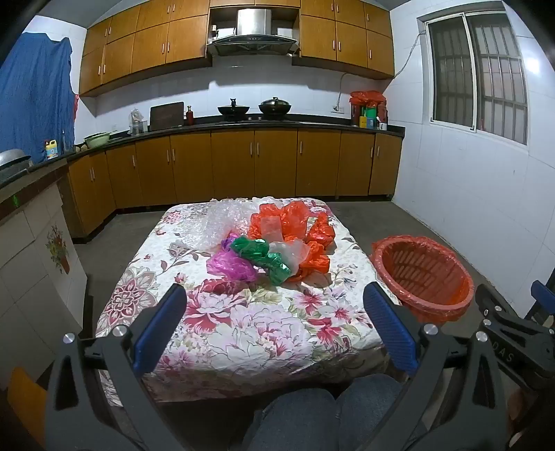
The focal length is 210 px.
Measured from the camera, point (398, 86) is 1.70m away.
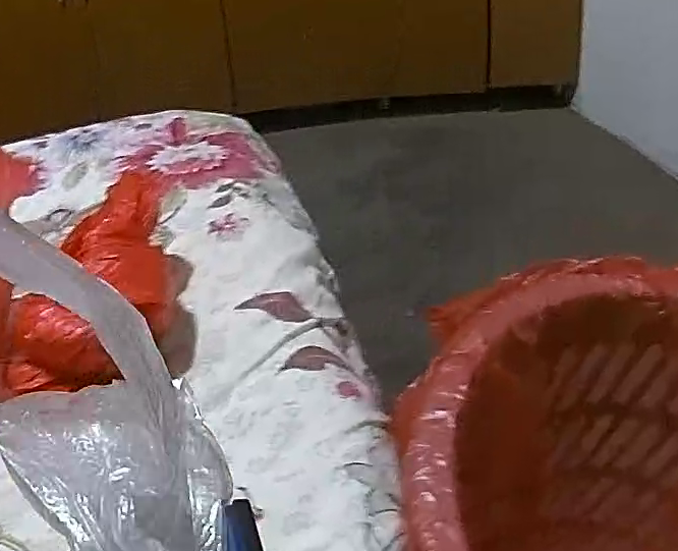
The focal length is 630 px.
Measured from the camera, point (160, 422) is 0.10m away.
